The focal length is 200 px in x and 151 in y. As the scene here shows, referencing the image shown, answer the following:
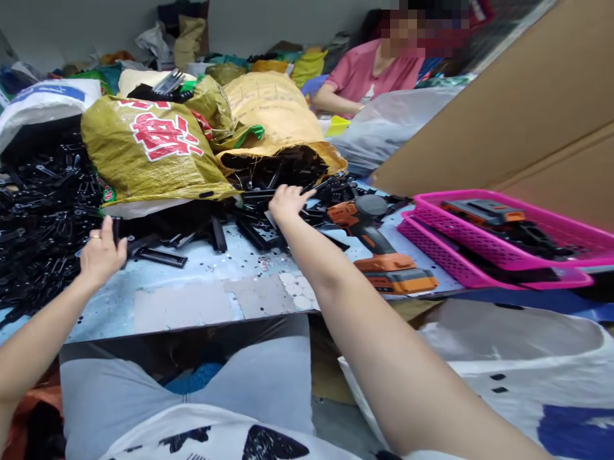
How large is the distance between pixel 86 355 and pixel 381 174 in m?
1.10

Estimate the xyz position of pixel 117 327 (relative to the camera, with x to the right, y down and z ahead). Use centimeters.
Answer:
(-32.8, 26.0, 27.8)

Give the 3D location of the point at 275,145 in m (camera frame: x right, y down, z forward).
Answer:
(-0.075, -0.312, 0.610)

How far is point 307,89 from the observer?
1658 millimetres

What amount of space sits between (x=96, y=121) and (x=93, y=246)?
0.37m

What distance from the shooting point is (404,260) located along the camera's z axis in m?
0.51

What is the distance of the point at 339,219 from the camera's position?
552 millimetres

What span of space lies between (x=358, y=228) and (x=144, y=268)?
487mm

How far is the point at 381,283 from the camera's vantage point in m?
0.50

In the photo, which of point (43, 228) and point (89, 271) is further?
point (43, 228)

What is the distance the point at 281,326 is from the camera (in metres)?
0.54

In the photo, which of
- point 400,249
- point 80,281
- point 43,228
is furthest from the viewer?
point 400,249

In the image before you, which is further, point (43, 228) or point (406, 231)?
point (406, 231)

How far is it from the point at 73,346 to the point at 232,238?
0.50 meters

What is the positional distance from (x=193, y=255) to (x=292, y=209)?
27.4 centimetres

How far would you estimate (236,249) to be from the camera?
0.53 metres

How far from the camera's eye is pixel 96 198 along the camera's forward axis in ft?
1.21

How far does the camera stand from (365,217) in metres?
0.52

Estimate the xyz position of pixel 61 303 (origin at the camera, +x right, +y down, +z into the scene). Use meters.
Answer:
(-0.328, 0.150, 0.171)

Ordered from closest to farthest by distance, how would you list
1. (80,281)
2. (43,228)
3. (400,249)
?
(80,281), (43,228), (400,249)

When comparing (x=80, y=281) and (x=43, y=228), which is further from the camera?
(x=43, y=228)

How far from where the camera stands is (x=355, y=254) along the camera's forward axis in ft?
2.17

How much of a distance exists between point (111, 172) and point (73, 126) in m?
0.32
